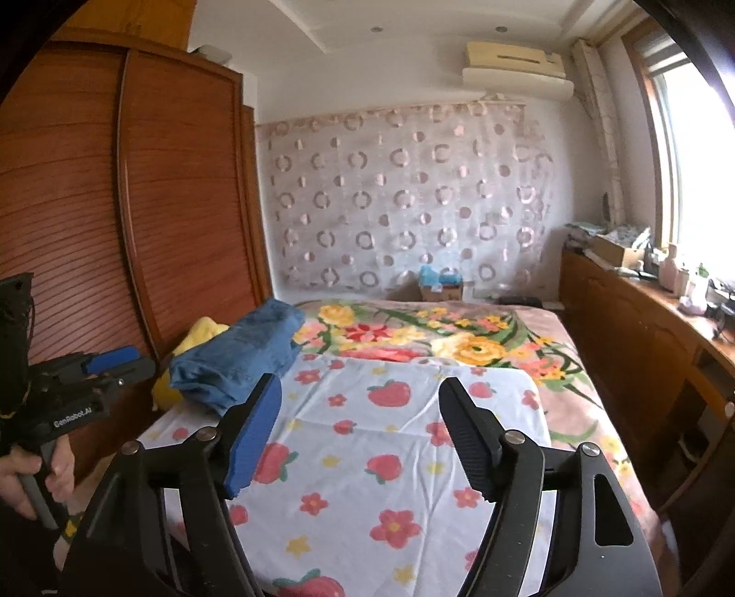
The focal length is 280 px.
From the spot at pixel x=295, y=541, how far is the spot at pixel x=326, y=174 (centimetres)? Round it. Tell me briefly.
Best guess: 225 cm.
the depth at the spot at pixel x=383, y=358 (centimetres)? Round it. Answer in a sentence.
It's roughly 109 cm from the lens.
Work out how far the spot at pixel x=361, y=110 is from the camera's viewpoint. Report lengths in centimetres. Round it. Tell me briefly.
Estimated at 181 cm.
